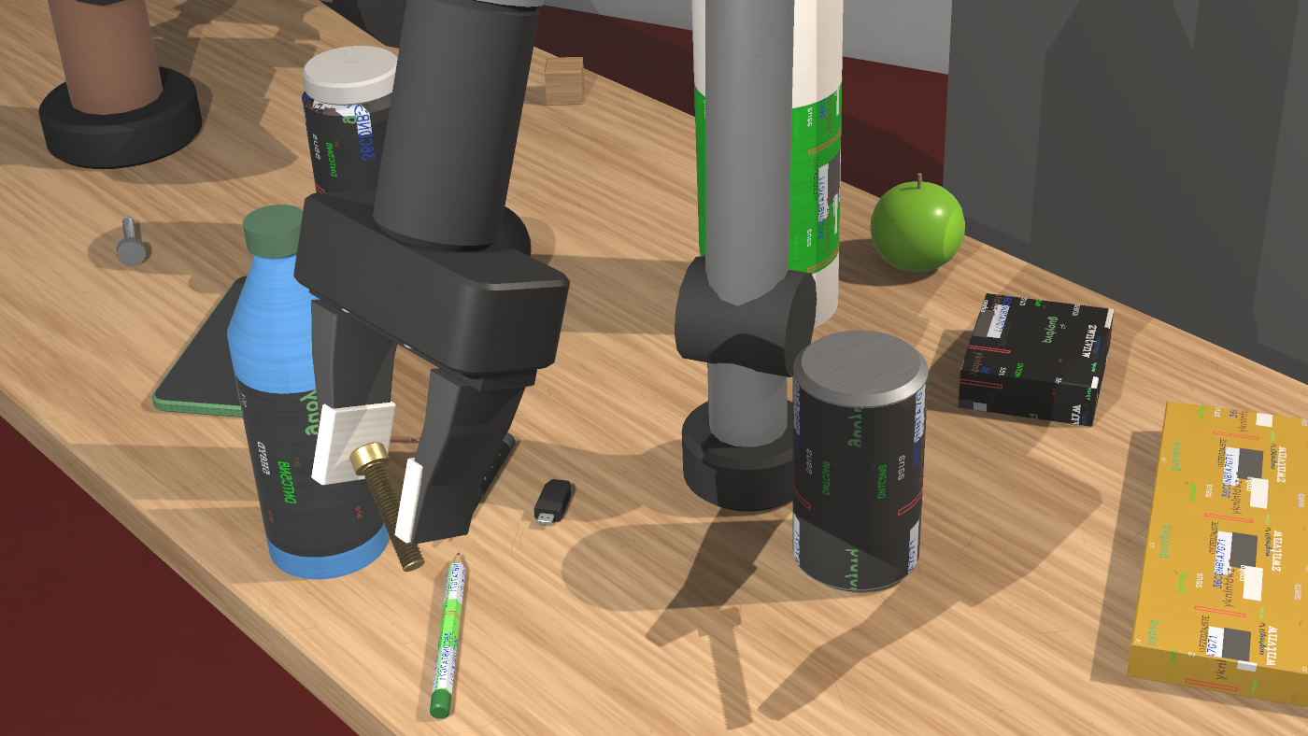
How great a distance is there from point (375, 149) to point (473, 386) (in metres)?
0.642

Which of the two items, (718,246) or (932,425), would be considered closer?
(718,246)

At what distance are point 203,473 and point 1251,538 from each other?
22.57 inches

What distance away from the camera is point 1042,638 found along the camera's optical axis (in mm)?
924

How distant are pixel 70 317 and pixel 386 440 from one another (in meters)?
0.642

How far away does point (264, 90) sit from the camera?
1.503 m

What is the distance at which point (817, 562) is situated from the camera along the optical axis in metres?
0.954

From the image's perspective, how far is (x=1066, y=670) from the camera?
90.4 cm

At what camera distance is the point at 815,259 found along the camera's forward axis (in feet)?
3.753

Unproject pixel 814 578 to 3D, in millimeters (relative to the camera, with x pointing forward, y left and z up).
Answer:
(961, -82, -108)

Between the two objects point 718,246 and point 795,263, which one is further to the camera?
point 795,263

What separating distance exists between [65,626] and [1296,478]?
5.738ft

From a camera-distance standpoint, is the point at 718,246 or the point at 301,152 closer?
the point at 718,246

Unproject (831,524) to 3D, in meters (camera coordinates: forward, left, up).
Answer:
(0.934, -0.089, -0.078)

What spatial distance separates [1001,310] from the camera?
112.8cm

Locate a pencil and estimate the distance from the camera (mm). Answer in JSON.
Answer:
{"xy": [447, 640], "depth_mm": 927}

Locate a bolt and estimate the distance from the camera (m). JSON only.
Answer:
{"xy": [385, 498], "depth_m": 0.630}

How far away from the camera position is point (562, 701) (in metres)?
0.900

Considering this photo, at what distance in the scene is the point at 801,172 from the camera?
1.105 m
